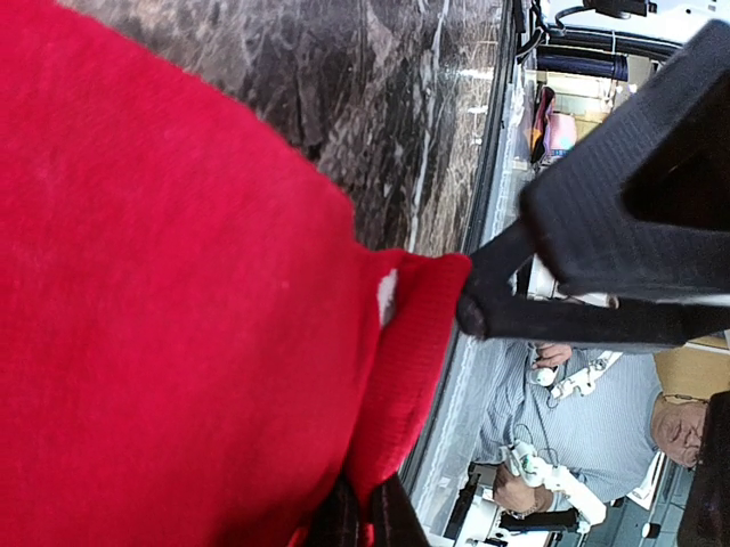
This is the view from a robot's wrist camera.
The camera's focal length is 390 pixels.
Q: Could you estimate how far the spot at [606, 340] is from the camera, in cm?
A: 8.2 centimetres.
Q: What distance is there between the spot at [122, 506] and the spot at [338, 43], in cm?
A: 7.9 centimetres.
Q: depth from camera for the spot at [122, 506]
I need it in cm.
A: 3.5 centimetres.
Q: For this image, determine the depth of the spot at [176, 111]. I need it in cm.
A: 3.5 centimetres.
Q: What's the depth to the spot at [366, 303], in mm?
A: 79 millimetres.
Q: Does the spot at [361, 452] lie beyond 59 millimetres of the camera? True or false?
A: True.
